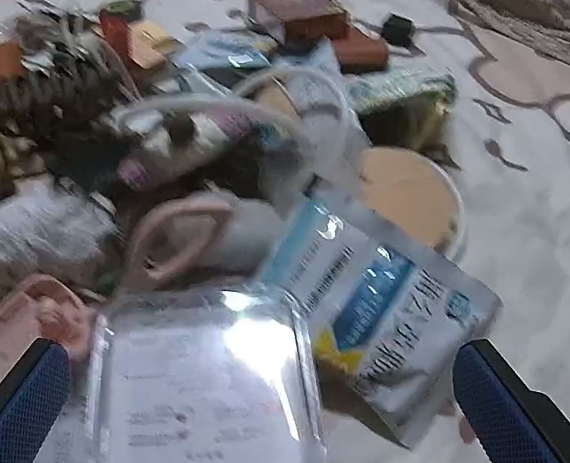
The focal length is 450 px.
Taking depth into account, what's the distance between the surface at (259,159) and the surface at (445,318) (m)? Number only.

0.098

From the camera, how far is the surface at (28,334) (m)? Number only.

0.152

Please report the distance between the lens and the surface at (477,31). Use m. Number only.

0.409

